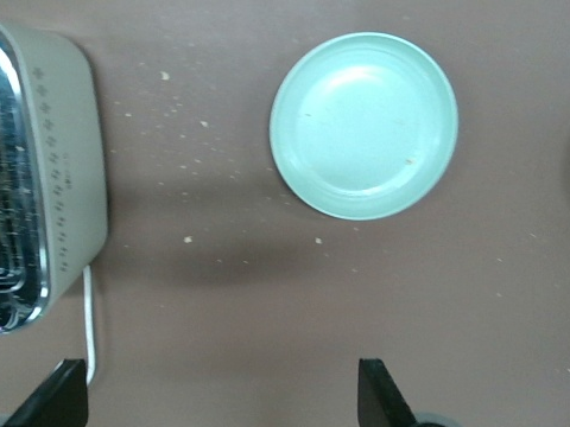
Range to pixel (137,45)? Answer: 46.8 cm
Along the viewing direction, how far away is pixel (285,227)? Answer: 53.7 cm
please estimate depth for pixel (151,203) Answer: 51.4 cm
